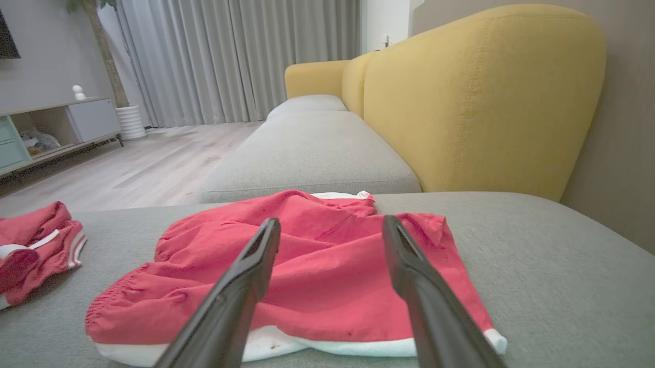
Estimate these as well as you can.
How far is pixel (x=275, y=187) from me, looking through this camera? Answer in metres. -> 0.59
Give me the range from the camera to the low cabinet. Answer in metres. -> 1.99
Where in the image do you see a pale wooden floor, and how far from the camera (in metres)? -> (x=154, y=168), 1.83 m
